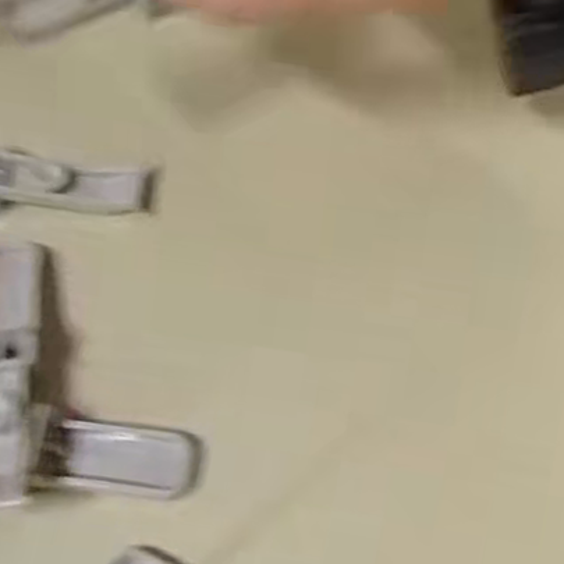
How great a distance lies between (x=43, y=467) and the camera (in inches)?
11.39

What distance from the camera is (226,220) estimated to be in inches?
13.75

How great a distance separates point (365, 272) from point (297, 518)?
0.091 meters

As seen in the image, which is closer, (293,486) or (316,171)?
(293,486)

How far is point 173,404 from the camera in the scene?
12.31 inches

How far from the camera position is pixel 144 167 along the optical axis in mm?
360

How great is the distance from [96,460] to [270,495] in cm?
5.4

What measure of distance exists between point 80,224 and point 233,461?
0.102 meters

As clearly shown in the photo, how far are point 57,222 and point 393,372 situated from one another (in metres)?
0.127

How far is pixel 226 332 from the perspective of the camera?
330mm

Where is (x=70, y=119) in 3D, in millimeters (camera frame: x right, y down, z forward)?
(-76, -58, 369)

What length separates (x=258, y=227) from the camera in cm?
34.8

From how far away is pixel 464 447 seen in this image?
30.9 centimetres

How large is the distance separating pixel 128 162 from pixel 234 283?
61 millimetres

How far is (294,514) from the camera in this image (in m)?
0.297

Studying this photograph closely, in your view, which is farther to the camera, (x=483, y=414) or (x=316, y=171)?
(x=316, y=171)

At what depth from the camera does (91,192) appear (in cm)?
34.9

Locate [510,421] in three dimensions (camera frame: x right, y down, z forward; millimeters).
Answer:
(74, 45, 312)

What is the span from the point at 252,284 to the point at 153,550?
99mm

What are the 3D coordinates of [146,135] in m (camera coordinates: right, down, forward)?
(-0.049, -0.052, 0.366)

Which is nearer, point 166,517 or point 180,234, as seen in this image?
point 166,517
